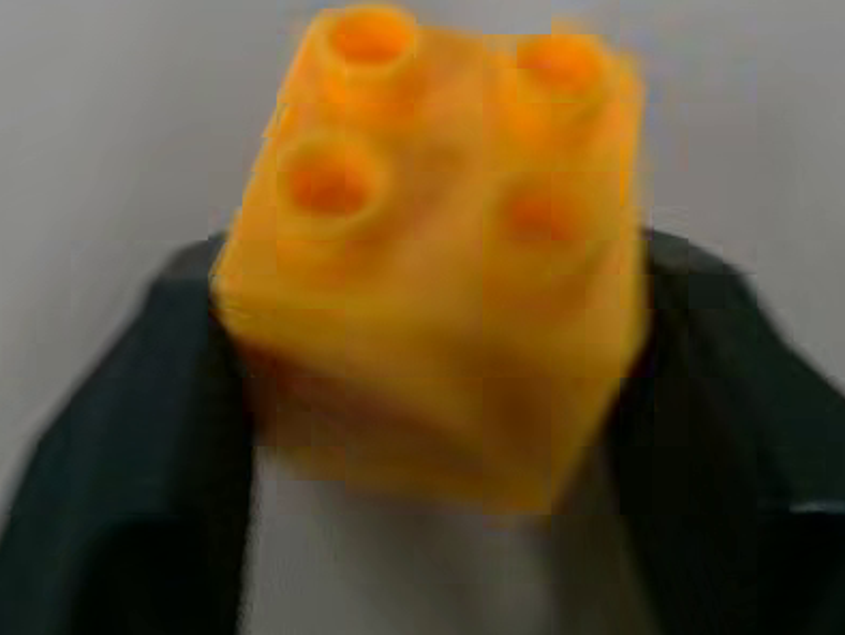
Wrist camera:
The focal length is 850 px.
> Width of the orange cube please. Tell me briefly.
Somewhere near 0.035 meters.
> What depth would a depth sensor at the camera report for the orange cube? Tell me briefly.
Roughly 0.069 meters.
